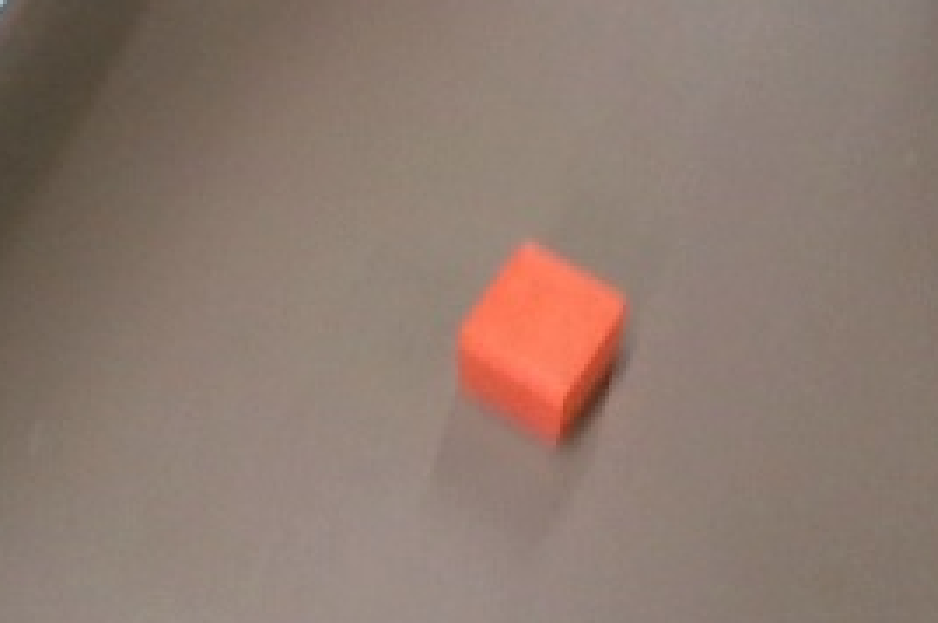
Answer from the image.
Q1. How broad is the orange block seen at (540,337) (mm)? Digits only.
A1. 57

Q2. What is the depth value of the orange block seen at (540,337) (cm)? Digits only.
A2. 53.3

